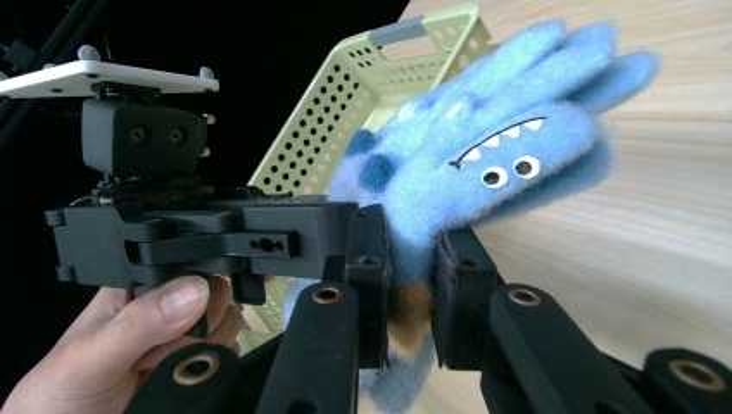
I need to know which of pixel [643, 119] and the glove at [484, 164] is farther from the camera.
Pixel [643, 119].
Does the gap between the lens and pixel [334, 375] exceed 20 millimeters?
Yep.
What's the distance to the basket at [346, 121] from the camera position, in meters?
0.444 meters.
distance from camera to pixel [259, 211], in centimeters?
12.4 centimeters.
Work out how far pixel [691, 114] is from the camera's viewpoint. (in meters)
0.210 meters.
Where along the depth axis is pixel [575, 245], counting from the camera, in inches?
8.7 inches.
